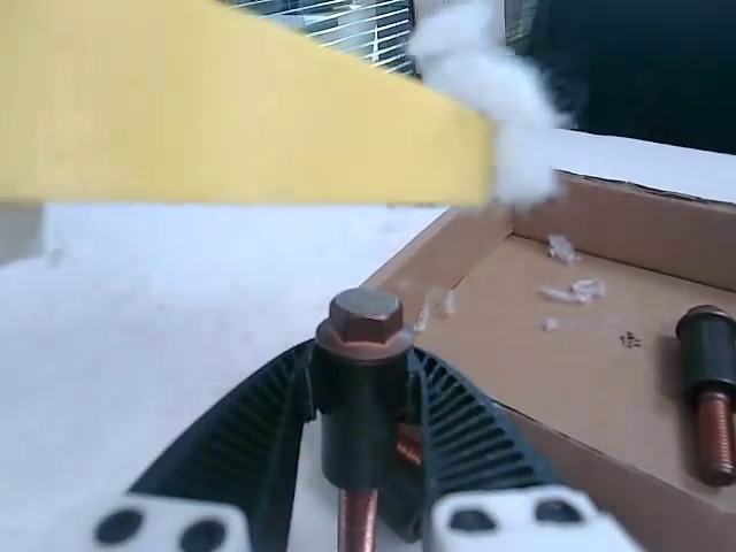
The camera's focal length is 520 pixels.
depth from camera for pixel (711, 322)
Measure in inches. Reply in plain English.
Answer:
The depth is 8.4 inches.
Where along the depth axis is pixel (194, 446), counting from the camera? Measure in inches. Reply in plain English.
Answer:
Depth: 3.6 inches.
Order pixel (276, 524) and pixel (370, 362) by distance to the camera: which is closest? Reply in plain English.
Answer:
It looks like pixel (276, 524) is nearer.
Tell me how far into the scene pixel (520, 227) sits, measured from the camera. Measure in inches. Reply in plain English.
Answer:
Looks like 12.2 inches.
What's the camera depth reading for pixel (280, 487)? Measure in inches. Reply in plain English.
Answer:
It's about 3.6 inches away.
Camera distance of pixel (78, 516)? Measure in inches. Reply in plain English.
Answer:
The depth is 2.9 inches.
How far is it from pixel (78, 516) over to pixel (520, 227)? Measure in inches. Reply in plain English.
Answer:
10.9 inches
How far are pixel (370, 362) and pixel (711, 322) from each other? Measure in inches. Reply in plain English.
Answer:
It's about 6.7 inches.
